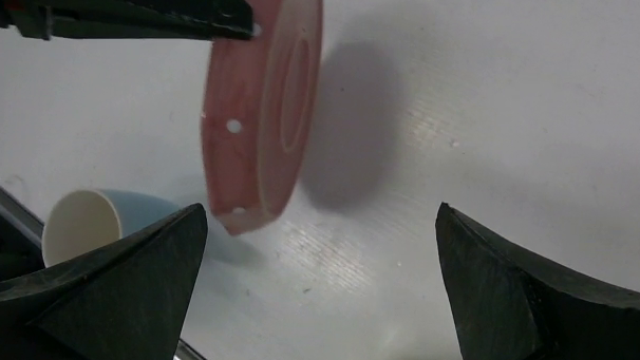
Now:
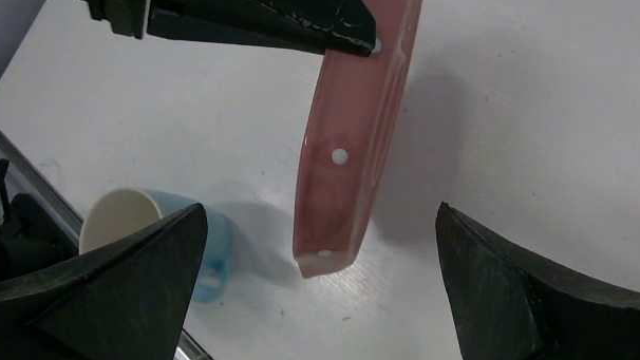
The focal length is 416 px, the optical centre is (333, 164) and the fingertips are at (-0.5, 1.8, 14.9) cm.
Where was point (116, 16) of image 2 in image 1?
[21, 22]
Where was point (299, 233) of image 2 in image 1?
[212, 196]
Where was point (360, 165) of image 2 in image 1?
[254, 132]
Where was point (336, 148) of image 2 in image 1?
[230, 119]
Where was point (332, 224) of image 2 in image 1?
[239, 184]
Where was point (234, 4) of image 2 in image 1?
[120, 9]
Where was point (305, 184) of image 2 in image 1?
[208, 153]
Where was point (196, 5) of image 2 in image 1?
[88, 12]
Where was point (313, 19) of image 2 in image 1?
[192, 14]
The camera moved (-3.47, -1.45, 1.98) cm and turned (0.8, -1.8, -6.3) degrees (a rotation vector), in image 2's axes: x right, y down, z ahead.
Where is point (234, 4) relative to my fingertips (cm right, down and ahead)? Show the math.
Match in image 1: (120, 9)
Lens distortion: small
Corrected for the turn = (120, 9) rotated by (-0.8, 1.8, 6.3) degrees = (155, -3)
Shift in x = 155 - 234 = -79 px
Pixels from centre = 155 - 333 = -178 px
Depth = (focal length × move right - pixels from centre × move ahead) / shift = (416 × (-3.47) - (-178) × 1.98) / (-79) = (-1443.52 - (-352.44)) / (-79) = -1091.08 / (-79) = 13.8 cm
Right of the camera = (x - centre x) × depth / focal length = (234 - 333) × 13.8 / 416 = -3.3 cm
Down from the camera = (y - centre y) × depth / focal length = (4 - 164) × 13.8 / 416 = -5.3 cm
Offset = (right, down, depth) - fingertips = (-3.3, -5.3, 13.8) - (-0.5, 1.8, 14.9) = (-2.8, -7.1, -1.1) cm
Between the fingers? no
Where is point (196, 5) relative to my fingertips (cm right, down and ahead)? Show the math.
Match in image 1: (88, 12)
Lens distortion: small
Corrected for the turn = (88, 12) rotated by (-0.8, 1.8, 6.3) degrees = (124, -4)
Shift in x = 124 - 196 = -72 px
Pixels from centre = 124 - 333 = -209 px
Depth = (focal length × move right - pixels from centre × move ahead) / shift = (416 × (-3.47) - (-209) × 1.98) / (-72) = (-1443.52 - (-413.82)) / (-72) = -1029.7 / (-72) = 14.3 cm
Right of the camera = (x - centre x) × depth / focal length = (196 - 333) × 14.3 / 416 = -4.7 cm
Down from the camera = (y - centre y) × depth / focal length = (5 - 164) × 14.3 / 416 = -5.5 cm
Offset = (right, down, depth) - fingertips = (-4.7, -5.5, 14.3) - (-0.5, 1.8, 14.9) = (-4.2, -7.3, -0.6) cm
Between the fingers? no
